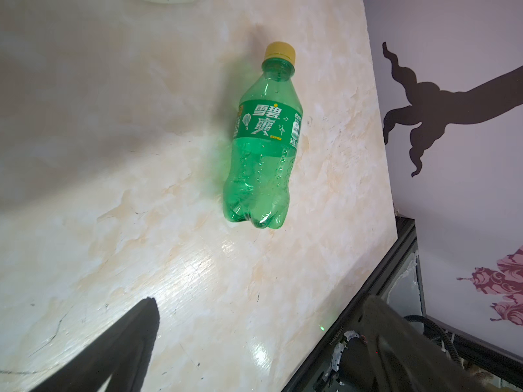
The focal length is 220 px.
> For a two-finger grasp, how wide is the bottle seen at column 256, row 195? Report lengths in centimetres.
5.5
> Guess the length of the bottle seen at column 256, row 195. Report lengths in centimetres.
15.6
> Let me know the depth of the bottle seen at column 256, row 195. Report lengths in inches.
7.1
